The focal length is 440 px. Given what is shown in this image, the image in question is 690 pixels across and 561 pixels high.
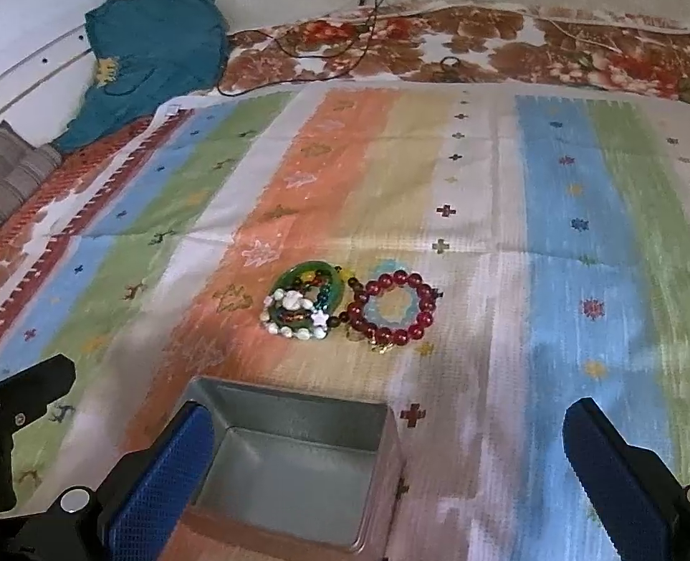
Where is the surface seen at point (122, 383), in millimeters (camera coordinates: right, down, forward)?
(-193, 86, 339)

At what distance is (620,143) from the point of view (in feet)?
1.566

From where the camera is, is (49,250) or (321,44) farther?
(321,44)

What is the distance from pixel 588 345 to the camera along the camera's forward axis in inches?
11.64

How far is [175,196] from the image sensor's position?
1.857 ft

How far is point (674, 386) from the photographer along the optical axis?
0.830 feet

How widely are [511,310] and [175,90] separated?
0.838 m

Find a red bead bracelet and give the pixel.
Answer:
(394, 308)

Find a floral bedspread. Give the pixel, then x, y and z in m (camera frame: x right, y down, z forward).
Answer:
(541, 41), at (0.357, -0.457, 0.688)

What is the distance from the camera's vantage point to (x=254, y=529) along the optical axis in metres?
0.197

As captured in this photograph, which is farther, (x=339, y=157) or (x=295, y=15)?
(x=295, y=15)

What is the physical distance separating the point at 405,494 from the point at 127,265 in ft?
1.282

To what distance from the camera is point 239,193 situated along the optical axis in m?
0.533

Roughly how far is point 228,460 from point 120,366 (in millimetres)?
149

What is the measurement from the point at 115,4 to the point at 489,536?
1.343 meters

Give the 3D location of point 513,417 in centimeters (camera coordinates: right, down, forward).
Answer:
(11.1, 9.2, 27.1)

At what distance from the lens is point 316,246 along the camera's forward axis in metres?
0.434

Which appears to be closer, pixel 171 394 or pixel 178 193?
pixel 171 394

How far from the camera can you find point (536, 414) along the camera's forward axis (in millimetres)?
268
